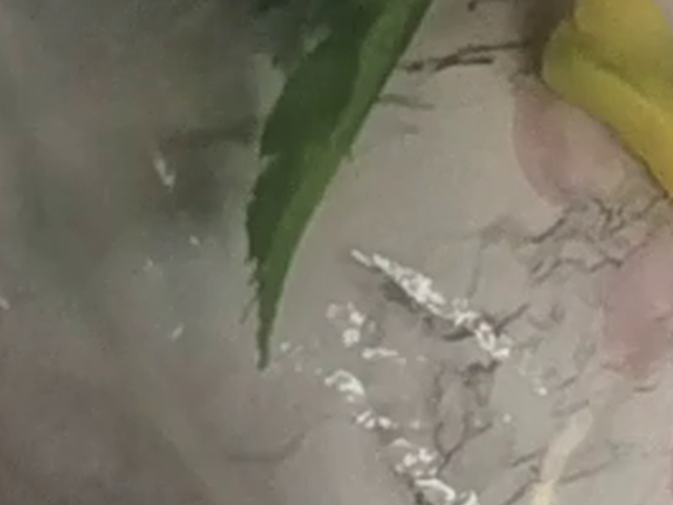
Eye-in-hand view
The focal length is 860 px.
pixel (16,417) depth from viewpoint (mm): 94
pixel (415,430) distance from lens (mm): 125
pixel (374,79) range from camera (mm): 119
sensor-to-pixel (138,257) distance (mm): 102
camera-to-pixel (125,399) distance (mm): 102
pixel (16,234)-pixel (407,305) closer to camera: pixel (16,234)
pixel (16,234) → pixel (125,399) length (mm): 24
